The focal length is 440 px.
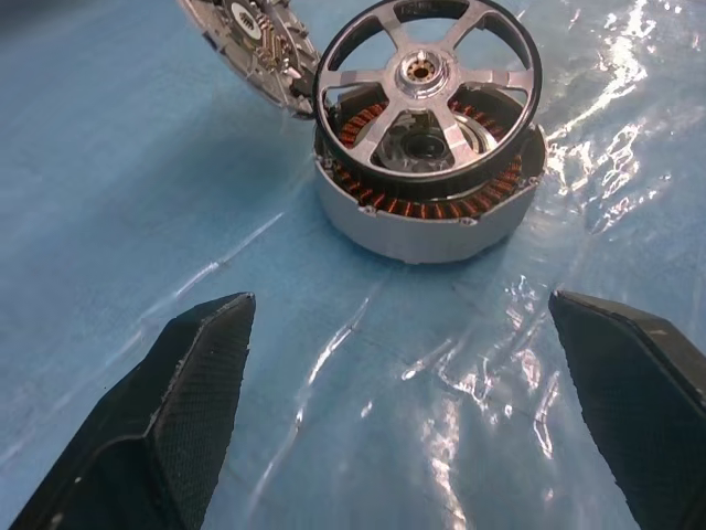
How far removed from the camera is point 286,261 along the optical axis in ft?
0.606

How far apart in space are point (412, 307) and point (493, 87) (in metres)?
0.086

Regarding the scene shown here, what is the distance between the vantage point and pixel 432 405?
148 millimetres

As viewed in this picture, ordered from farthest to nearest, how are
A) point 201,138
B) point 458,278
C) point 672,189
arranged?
point 201,138 → point 672,189 → point 458,278

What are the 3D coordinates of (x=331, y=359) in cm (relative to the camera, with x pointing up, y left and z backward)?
(-3.3, 0.9, -15.9)

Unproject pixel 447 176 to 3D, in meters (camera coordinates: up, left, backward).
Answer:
(0.030, -0.030, -0.142)

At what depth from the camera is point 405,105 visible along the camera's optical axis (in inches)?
5.99

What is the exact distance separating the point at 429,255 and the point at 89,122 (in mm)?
215

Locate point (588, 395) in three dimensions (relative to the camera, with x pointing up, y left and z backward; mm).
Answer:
(-25, -45, -84)

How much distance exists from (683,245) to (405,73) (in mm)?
141

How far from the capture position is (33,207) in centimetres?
20.8

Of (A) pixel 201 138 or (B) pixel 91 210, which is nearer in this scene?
(B) pixel 91 210

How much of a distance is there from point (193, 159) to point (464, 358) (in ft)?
0.547

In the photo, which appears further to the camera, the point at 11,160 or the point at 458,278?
the point at 11,160

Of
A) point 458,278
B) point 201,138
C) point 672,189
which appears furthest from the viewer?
point 201,138

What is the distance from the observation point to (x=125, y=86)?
0.873ft

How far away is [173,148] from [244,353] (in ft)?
0.571

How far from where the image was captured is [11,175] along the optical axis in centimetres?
22.2

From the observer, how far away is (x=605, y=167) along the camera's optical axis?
0.209 m

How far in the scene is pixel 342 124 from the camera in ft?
0.566

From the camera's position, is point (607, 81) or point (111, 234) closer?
point (111, 234)

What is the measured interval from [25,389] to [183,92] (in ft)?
0.608

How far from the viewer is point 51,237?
196 millimetres
